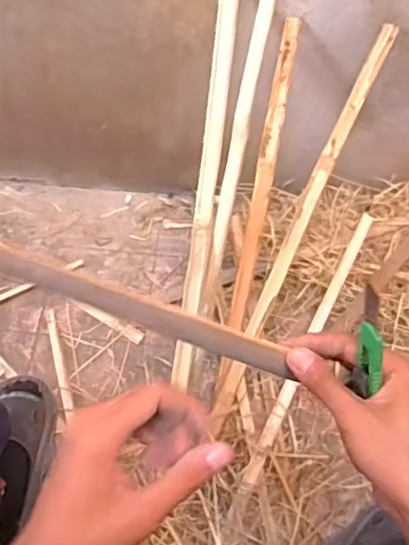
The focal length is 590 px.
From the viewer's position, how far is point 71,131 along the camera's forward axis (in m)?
1.137

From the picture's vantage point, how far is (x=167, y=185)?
1.247 metres

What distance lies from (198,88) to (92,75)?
0.181m

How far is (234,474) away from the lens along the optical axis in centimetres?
93.7

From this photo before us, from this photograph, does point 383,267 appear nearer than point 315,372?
No

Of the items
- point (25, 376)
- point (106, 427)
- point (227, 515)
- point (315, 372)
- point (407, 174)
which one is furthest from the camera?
point (407, 174)

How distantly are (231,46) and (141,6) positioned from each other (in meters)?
0.163

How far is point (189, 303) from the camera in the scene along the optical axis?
0.909 m

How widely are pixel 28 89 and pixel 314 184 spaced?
21.11 inches

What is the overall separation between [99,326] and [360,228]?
522 mm

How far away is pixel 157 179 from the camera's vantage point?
1.227m

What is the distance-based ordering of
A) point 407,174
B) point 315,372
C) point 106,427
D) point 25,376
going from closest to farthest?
point 106,427
point 315,372
point 25,376
point 407,174

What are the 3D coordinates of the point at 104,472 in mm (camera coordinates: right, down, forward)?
(-62, 124, 363)

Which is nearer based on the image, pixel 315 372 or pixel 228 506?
pixel 315 372

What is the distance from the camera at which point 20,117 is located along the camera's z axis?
111.9 cm

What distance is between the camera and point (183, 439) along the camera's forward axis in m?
0.395

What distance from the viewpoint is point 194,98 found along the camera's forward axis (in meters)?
1.026

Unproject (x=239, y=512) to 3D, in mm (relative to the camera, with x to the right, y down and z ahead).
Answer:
(55, 372, 914)

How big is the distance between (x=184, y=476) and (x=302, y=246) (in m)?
0.827

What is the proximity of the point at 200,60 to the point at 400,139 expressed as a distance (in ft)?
1.281

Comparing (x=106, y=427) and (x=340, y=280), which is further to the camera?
(x=340, y=280)

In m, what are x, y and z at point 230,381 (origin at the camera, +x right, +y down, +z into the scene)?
(0.041, 0.173, 0.938)

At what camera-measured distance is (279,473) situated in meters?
0.940
